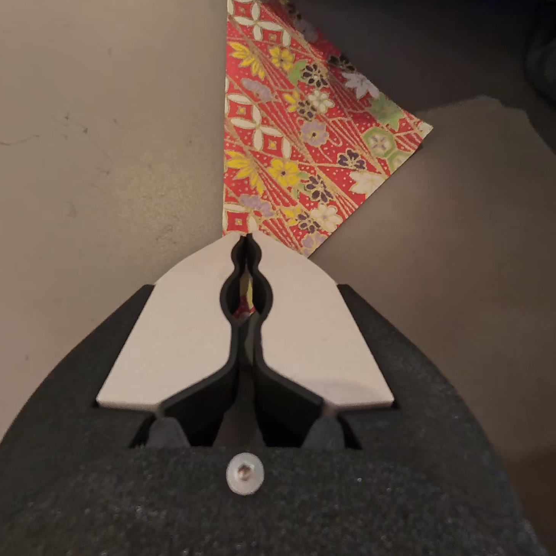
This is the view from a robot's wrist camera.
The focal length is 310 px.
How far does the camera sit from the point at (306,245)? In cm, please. Around 15.0 cm.
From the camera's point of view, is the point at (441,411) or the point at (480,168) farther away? The point at (480,168).
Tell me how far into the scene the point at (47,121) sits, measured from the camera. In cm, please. Around 13.2 cm.
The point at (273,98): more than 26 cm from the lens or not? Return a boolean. False
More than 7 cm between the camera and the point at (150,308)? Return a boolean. True
